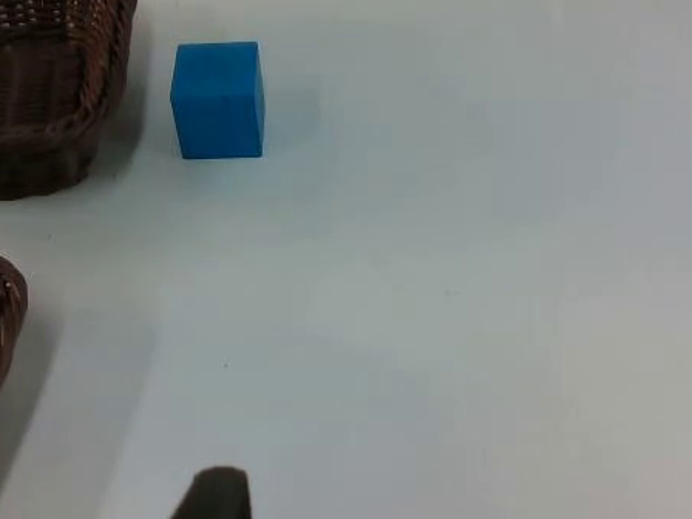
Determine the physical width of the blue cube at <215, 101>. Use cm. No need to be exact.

5

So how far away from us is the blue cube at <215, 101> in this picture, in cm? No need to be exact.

54

